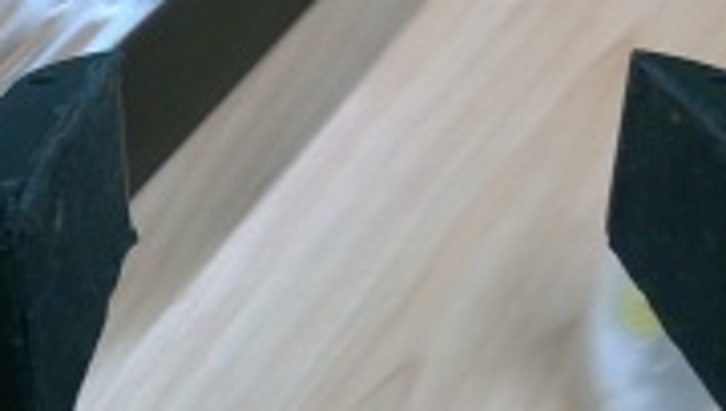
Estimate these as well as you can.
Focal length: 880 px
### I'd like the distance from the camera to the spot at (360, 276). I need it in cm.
roughly 25.8 centimeters

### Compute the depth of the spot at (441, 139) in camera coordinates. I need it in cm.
roughly 28.3 centimeters

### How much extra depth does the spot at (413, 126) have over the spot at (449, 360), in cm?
roughly 3.9 centimeters

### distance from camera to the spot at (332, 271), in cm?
roughly 25.8 centimeters

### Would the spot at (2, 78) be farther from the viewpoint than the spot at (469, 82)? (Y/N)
N

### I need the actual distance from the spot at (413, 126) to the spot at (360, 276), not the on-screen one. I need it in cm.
roughly 5.6 centimeters

